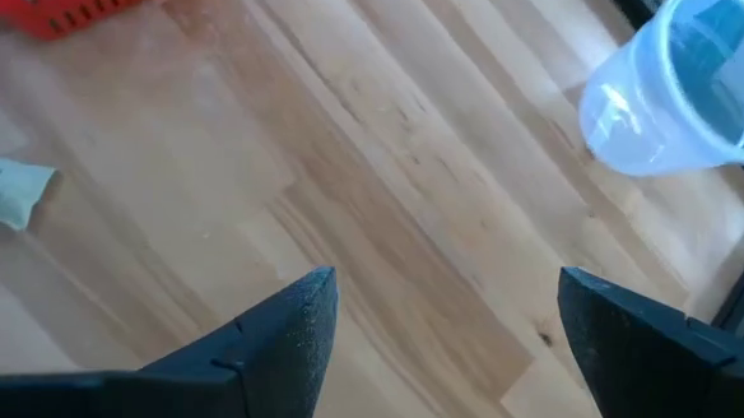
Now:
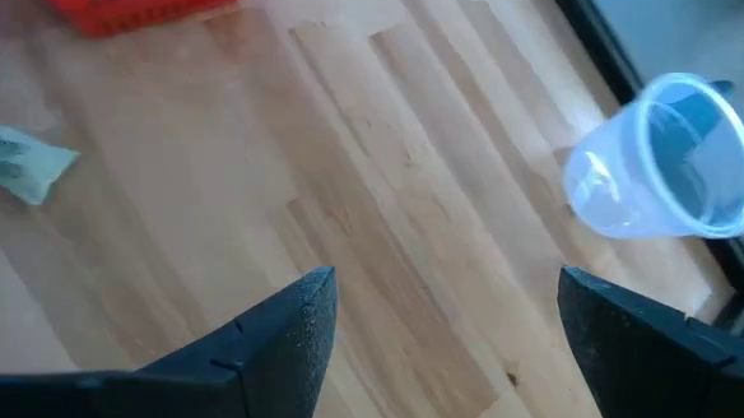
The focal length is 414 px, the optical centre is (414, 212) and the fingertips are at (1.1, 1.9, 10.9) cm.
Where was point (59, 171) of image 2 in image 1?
[39, 191]
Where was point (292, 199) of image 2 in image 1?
[288, 185]
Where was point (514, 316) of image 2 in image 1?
[539, 271]
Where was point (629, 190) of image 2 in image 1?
[653, 121]
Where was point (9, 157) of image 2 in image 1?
out of view
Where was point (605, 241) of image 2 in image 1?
[630, 181]
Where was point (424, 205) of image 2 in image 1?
[430, 169]
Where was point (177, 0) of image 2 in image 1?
out of view
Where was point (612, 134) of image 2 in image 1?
[628, 61]
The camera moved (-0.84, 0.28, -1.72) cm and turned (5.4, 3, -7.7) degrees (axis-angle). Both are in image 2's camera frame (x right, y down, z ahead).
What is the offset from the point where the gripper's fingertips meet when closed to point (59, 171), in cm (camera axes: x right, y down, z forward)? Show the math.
Match in image 1: (39, 191)
Lens distortion: small
With the camera's turn undone = (39, 191) rotated by (-5.4, -3, 7.7) degrees = (4, 176)
Shift in x = 4 - 59 = -55 px
Pixels from centre = 4 - 414 = -410 px
Depth = (focal length * move right - pixels from centre * move ahead) / shift = (414 * (-0.84) - (-410) * (-1.72)) / (-55) = (-347.76 - 705.2) / (-55) = -1052.96 / (-55) = 19.1 cm
Right of the camera: about -16.6 cm
Down from the camera: about -1.9 cm
From the fingertips = (right, down, depth) - fingertips = (-16.6, -1.9, 19.1) - (1.1, 1.9, 10.9) = (-17.7, -3.8, 8.2) cm
Between the fingers? no
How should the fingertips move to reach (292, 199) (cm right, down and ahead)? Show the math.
Match in image 1: (288, 185)
Lens distortion: small
With the camera's turn undone = (288, 185) rotated by (-5.4, -3, 7.7) degrees = (267, 205)
Shift in x = 267 - 292 = -25 px
Pixels from centre = 267 - 414 = -147 px
Depth = (focal length * move right - pixels from centre * move ahead) / shift = (414 * (-0.84) - (-147) * (-1.72)) / (-25) = (-347.76 - 252.84) / (-25) = -600.6 / (-25) = 24.0 cm
Right of the camera = (x - centre x) * depth / focal length = (292 - 414) * 24.0 / 414 = -7.1 cm
Down from the camera = (y - centre y) * depth / focal length = (199 - 212) * 24.0 / 414 = -0.8 cm
From the fingertips = (right, down, depth) - fingertips = (-7.1, -0.8, 24.0) - (1.1, 1.9, 10.9) = (-8.2, -2.7, 13.1) cm
Between the fingers? no
